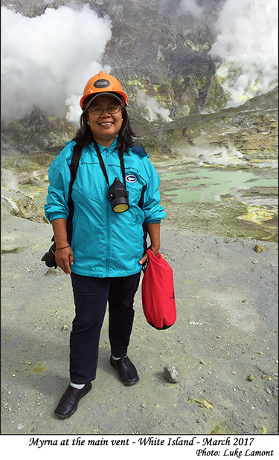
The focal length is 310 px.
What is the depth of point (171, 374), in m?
1.522
